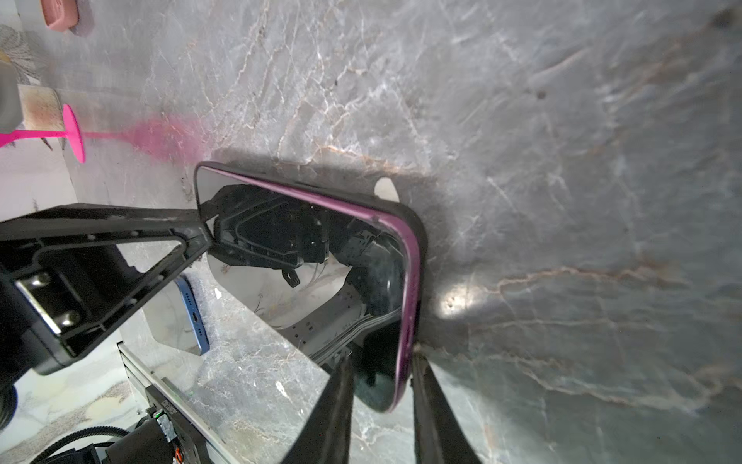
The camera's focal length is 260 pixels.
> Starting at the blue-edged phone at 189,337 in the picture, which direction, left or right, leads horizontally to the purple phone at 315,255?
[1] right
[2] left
1
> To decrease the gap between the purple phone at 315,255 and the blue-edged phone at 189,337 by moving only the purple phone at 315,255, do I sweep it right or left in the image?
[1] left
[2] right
1
